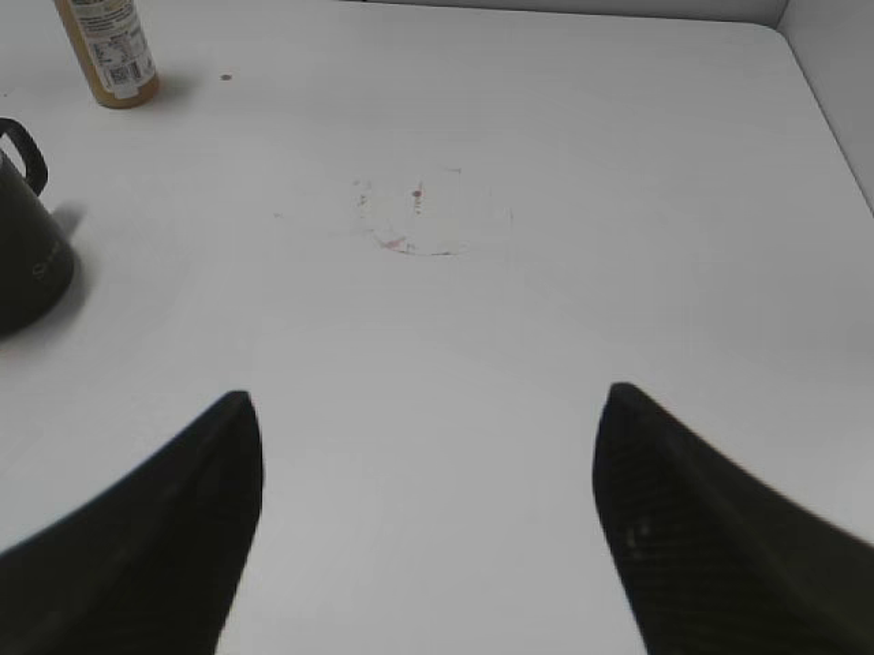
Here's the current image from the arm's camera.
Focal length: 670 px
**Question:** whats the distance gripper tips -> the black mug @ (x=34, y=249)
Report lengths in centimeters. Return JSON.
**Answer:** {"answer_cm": 33.7}

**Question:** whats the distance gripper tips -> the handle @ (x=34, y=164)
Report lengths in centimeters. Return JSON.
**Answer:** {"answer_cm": 41.5}

